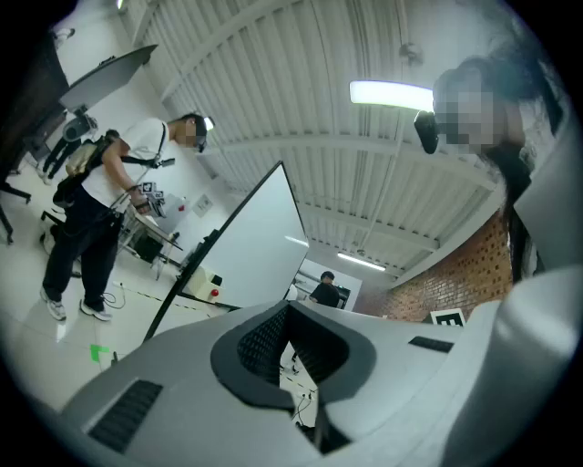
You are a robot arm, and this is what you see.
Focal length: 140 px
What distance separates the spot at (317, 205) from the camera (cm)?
323.0
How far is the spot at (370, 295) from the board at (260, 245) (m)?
4.352
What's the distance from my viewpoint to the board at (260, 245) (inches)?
34.0
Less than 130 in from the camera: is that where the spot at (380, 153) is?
yep
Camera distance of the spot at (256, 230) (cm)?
79.7
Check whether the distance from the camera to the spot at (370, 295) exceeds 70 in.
yep
